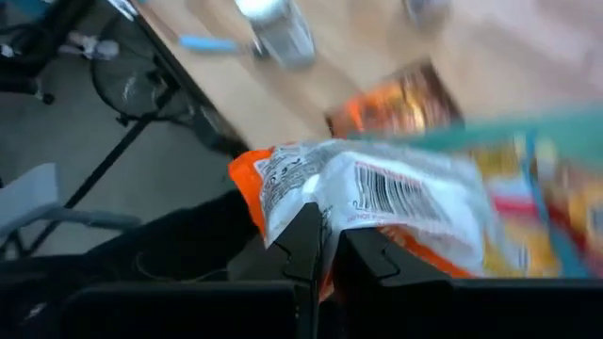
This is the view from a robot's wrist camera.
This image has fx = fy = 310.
Please estimate how far the surface at [512, 150] lies from the surface at [100, 235]. Measure in centimeters. A rough figure will do. Don't use digits.
One hundred eighty-eight centimetres
Of the surface at [264, 75] and the surface at [496, 169], which lies nearer to the camera?
The surface at [496, 169]
the depth at the surface at [381, 62]? Measure in centimeters. A rough figure will do. Don't use digits.
Thirty-five centimetres
Which one is farther, camera-wise: the surface at [512, 150] or the surface at [273, 270]?
The surface at [512, 150]
At what distance from the camera does the surface at [83, 157] appear? Measure in centimeters. A rough figure will do. Don't use digits.
One hundred seventy-five centimetres
Depth of the surface at [100, 235] from the viewer? Measure in centimeters. A rough figure will do. Don't use digits.
One hundred sixty-two centimetres
